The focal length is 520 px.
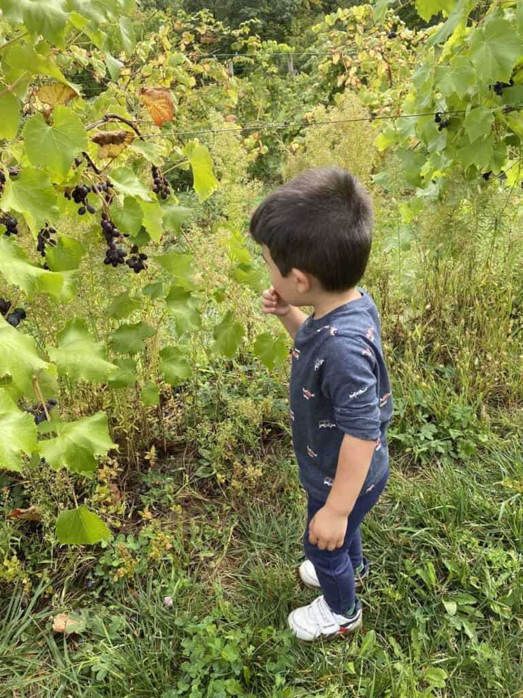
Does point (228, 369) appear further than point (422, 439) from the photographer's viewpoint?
Yes

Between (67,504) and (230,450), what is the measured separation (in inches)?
24.9

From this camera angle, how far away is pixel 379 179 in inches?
97.3

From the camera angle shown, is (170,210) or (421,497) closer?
(170,210)

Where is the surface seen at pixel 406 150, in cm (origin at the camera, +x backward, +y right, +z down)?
(-240, 67, -91)

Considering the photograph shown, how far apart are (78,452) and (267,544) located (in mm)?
995

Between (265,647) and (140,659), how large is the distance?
36 centimetres

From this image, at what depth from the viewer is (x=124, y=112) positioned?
1499 mm

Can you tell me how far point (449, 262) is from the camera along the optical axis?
2574 millimetres

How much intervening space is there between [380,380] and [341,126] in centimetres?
181

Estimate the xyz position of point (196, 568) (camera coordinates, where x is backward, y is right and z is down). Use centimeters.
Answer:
(-175, -22, 73)

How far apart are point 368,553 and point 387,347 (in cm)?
102

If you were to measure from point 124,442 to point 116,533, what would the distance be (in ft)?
1.18

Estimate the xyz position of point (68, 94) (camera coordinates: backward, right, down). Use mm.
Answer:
(-1379, -508, -669)

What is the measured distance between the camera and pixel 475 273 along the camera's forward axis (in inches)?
102

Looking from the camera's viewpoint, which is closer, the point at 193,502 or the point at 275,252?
the point at 275,252

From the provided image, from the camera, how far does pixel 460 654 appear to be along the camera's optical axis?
57.6 inches

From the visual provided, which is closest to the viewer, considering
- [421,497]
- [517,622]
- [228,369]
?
[517,622]

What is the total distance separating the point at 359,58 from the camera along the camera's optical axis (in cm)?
515

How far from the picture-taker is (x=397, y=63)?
16.1 ft

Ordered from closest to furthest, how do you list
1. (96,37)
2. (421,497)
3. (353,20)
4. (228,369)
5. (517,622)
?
(96,37) → (517,622) → (421,497) → (228,369) → (353,20)

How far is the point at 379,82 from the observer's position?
16.1 feet

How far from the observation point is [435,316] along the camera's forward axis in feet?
8.44
